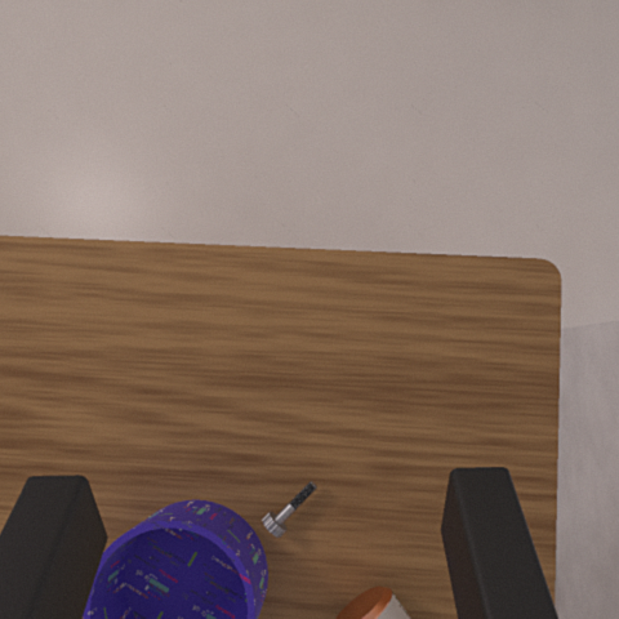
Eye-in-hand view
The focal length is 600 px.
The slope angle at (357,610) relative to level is 90°.
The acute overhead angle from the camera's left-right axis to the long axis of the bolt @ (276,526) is 45°.
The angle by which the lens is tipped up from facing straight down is 7°.
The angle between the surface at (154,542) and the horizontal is 0°.
